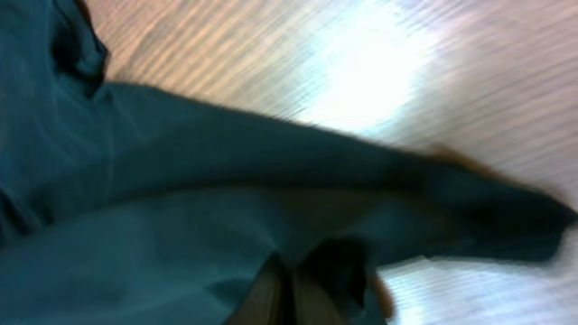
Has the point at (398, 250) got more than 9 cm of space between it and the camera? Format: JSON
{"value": true}

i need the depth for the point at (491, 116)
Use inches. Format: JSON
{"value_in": 6.5}

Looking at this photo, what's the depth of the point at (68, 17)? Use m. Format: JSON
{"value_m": 0.258}

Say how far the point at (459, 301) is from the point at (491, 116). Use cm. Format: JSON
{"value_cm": 12.2}

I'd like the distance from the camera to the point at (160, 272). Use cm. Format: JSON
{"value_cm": 24.3}

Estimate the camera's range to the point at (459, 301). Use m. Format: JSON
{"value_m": 0.194}

